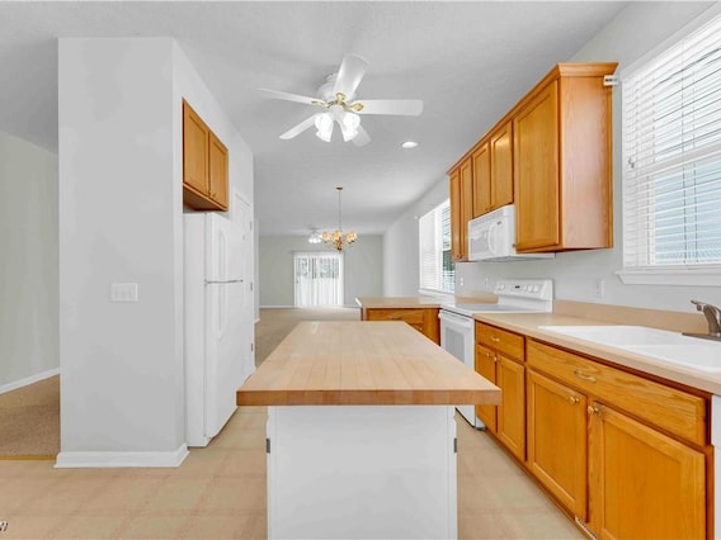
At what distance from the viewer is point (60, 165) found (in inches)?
87.3

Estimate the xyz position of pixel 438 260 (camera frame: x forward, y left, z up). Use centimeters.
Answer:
(620, -130, 16)

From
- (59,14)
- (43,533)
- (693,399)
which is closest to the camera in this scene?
(693,399)

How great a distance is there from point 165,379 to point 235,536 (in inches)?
40.7

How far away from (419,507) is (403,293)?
801cm

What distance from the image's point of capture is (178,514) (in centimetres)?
180

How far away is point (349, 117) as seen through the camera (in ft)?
8.11

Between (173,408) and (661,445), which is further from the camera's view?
(173,408)

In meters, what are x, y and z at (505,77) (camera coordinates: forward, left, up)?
(2.80, -1.09, 1.45)

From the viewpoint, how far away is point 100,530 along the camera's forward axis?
1.67 m

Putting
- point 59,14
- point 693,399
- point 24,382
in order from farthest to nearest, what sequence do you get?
point 24,382 → point 59,14 → point 693,399

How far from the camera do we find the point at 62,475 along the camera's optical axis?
6.91 feet

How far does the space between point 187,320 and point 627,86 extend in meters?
3.03

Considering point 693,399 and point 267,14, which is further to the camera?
point 267,14

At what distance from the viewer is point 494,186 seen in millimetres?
2964

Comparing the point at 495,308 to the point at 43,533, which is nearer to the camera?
the point at 43,533

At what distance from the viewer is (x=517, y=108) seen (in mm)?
2561

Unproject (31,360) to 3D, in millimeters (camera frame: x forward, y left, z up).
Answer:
(3818, 3619, -996)

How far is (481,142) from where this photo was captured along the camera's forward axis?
3187 millimetres

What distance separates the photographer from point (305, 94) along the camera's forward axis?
2932mm

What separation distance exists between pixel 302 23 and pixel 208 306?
6.31 ft

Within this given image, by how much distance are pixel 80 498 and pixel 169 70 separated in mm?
2554

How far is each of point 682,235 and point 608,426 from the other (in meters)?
1.04
